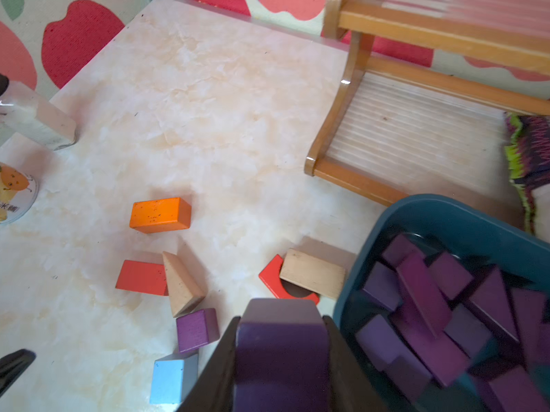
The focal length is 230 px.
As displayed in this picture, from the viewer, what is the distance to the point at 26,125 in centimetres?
31.1

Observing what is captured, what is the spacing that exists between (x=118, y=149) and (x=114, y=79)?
0.15 m

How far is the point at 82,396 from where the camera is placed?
0.24 m

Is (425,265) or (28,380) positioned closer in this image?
(425,265)

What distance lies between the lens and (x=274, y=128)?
1.066ft

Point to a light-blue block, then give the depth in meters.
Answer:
(173,378), 0.211 meters

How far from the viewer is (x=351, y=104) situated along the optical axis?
321 mm

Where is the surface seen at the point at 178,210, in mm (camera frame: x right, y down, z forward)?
(-110, 5, 267)

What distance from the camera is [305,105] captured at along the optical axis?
332 millimetres

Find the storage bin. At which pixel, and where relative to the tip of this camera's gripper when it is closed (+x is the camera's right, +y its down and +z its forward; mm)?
(464, 221), offset (161, -35, 100)

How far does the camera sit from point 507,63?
5.08 inches

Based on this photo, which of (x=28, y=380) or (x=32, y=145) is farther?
(x=32, y=145)

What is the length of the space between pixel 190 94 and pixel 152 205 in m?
0.19

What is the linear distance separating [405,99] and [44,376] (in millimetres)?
525

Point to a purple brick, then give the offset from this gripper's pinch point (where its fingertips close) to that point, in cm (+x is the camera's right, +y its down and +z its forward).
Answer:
[283, 320], offset (0.1, -1.1, -1.7)

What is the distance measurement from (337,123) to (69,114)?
0.44 metres

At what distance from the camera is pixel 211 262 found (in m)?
0.27

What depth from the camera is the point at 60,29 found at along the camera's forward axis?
41.8 centimetres

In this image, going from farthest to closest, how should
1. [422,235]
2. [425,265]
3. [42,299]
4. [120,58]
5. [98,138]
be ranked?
[120,58] → [98,138] → [42,299] → [422,235] → [425,265]

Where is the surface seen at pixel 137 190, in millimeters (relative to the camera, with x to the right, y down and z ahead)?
(-188, -20, 318)
